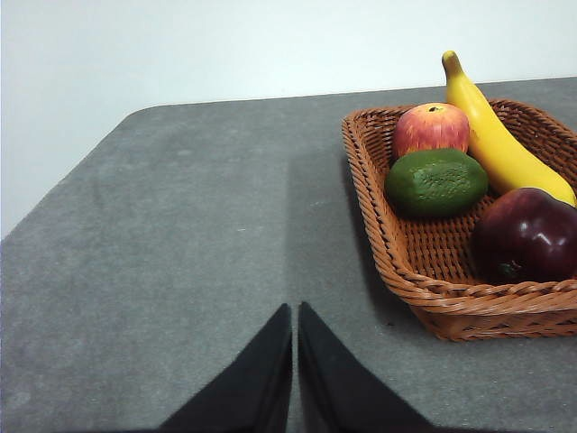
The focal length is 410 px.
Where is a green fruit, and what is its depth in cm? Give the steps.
Location: (437, 182)
Edge pixels: (385, 187), (486, 179)
Size in the image = sqrt((486 - 385)^2 + (187 - 179)^2) = 101 px
True size ≈ 8.0 cm
Distance from the camera = focal length * true size / size in the image = 410 * 8.0 / 101 = 32.5 cm
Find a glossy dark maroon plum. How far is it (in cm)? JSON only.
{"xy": [524, 238], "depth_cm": 24.4}
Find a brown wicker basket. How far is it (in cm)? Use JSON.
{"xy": [421, 256], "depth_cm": 30.8}
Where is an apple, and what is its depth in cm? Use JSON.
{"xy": [434, 125], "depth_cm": 36.3}
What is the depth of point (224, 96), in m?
0.702
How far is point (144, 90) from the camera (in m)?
0.691
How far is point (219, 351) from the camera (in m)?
0.260
